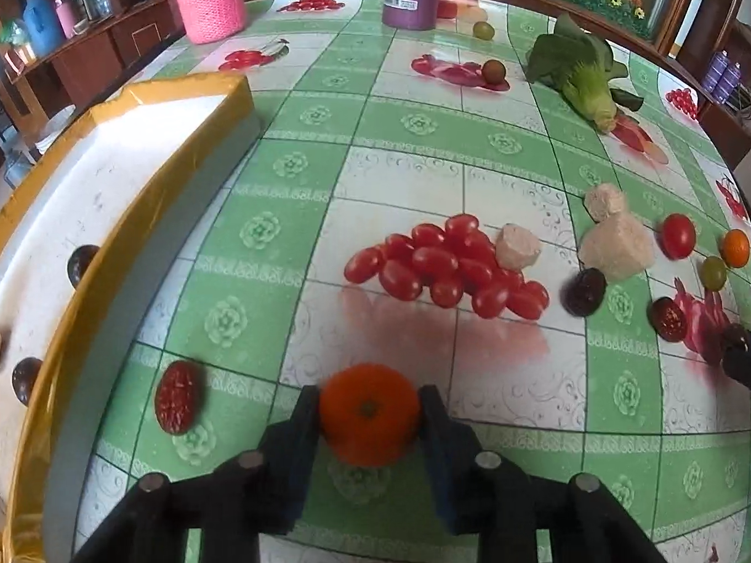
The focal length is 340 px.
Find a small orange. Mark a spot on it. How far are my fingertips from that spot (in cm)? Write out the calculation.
Where the fingertips would meet: at (366, 396), depth ≈ 13.1 cm
Small orange: at (371, 409), depth ≈ 9.8 cm
Ahead = object depth - fingertip depth = 9.8 - 13.1 = -3.3 cm
Right of the fingertips ≈ 0.1 cm
Down from the fingertips ≈ -0.4 cm
Total distance = sqrt(ahead^2 + right^2 + down^2) = sqrt((-3.3)^2 + 0.1^2 + (-0.4)^2) = 3.3 cm
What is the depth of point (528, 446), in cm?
11.9
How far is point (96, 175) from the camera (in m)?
0.18
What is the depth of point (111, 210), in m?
0.16
